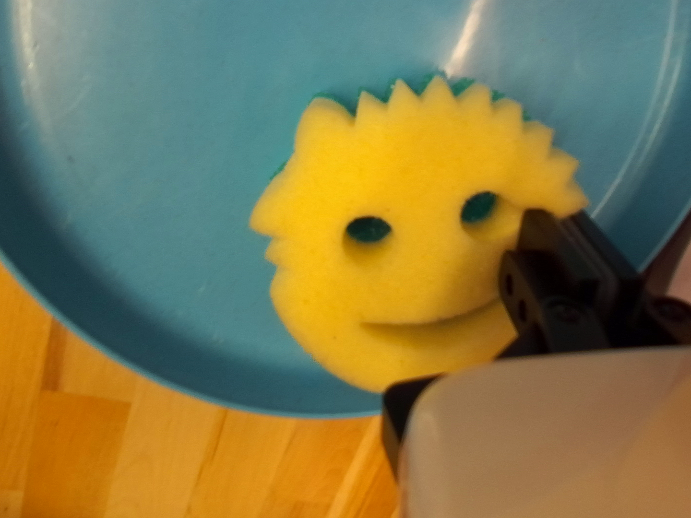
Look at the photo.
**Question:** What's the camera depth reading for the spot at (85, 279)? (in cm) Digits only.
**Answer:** 17.6

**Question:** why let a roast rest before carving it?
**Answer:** Resting lets the juices settle back into the meat so less runs out when you cut it.

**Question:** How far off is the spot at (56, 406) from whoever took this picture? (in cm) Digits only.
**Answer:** 20.9

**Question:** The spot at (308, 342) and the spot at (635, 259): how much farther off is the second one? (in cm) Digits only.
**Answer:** 3.3

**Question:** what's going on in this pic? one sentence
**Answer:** A black and whitish gripper is reaching over a yellow smiley sponge that sits in a round blue dish on a wooden surface.

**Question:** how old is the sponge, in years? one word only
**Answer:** Unknown

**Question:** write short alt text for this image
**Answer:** A robot gripper at a yellow smiley-face sponge in a blue dish.

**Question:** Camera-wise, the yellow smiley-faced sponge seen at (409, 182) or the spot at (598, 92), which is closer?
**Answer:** yellow smiley-faced sponge seen at (409, 182)

